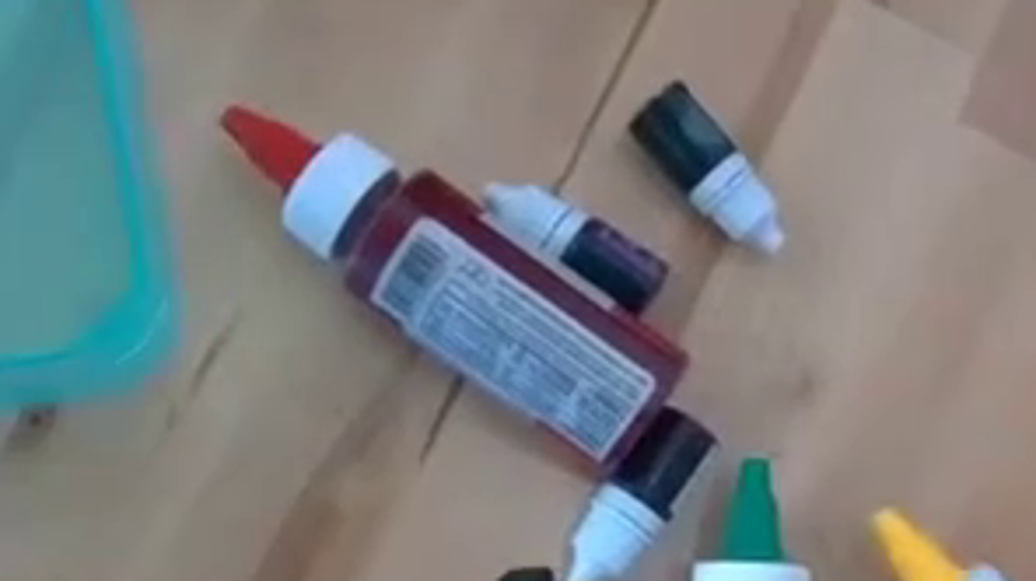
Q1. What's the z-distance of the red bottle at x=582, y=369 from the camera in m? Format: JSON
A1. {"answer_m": 0.25}

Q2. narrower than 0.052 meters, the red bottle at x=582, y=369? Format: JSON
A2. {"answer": true}

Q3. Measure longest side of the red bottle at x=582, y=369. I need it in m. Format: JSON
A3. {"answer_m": 0.12}

